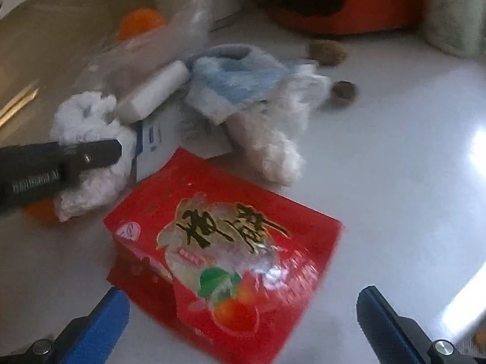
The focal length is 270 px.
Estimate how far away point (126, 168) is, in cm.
18.3
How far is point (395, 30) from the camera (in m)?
0.272
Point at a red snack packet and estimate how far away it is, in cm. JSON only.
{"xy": [219, 257], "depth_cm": 13.3}
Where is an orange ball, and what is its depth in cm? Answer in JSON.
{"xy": [142, 20], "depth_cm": 21.4}
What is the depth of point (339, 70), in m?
0.235
